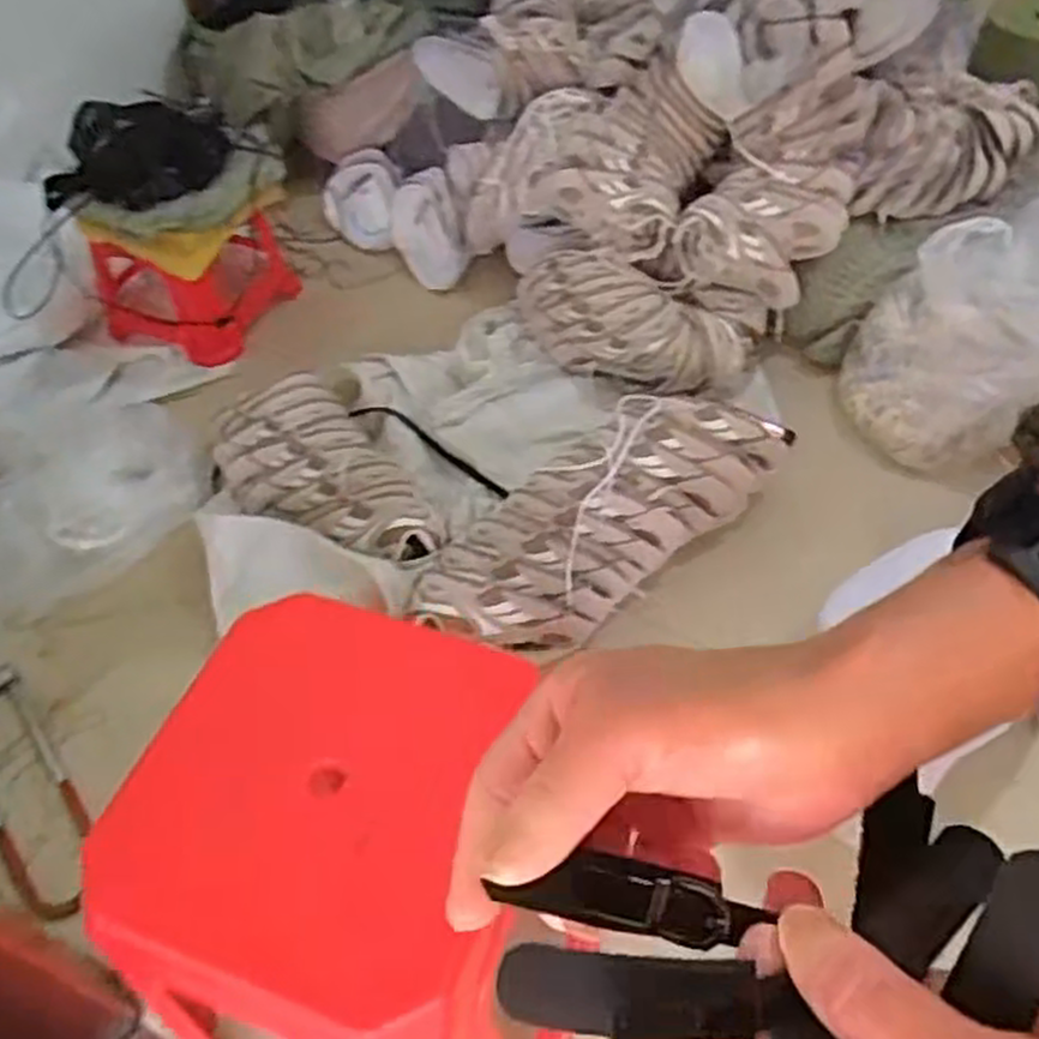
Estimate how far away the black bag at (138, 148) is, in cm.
160.2
